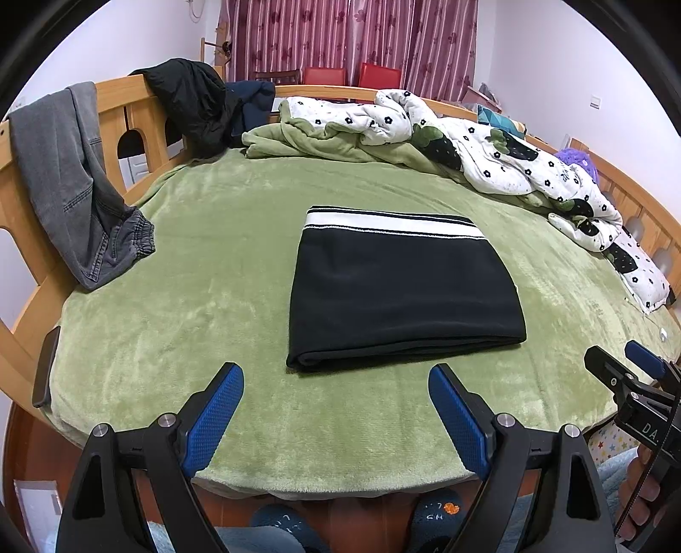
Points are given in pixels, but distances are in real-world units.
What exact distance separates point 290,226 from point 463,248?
31.6 cm

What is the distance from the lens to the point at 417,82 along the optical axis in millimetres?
1735

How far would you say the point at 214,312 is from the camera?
327 millimetres

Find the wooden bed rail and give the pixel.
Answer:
[115, 111]

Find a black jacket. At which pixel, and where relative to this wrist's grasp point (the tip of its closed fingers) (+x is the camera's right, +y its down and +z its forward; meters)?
(192, 102), offset (-0.460, -0.651, 0.440)

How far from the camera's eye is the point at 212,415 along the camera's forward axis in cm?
7.7

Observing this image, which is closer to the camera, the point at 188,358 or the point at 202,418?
the point at 202,418

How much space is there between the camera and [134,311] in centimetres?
30.9

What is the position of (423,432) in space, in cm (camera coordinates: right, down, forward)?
(9.2, 14.4, 23.7)

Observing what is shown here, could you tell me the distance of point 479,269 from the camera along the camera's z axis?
363 millimetres

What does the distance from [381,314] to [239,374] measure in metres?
0.214

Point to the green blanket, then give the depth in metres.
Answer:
(213, 264), 0.398 metres

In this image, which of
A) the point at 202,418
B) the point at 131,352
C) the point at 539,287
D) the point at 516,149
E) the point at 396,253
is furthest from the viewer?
the point at 516,149

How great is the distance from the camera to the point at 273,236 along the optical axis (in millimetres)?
459

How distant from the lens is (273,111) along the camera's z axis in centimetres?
90.9

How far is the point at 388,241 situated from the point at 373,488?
13.11 inches

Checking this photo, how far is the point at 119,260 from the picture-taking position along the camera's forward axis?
1.213ft

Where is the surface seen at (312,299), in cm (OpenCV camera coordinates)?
(-2.9, 0.5, 31.6)

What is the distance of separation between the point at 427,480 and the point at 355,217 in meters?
0.391

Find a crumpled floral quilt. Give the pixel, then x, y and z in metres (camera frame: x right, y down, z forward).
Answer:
(490,149), at (0.548, -0.521, 0.708)

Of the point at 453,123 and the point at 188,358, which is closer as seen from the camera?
the point at 188,358
